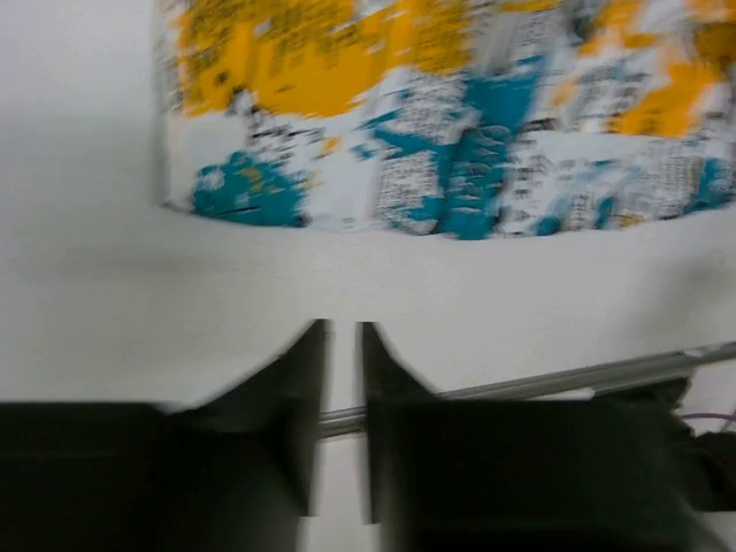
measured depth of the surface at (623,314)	18 in.
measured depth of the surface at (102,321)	10 in.
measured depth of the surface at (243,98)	9 in.
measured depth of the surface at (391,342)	14 in.
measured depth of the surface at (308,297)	12 in.
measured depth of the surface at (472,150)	11 in.
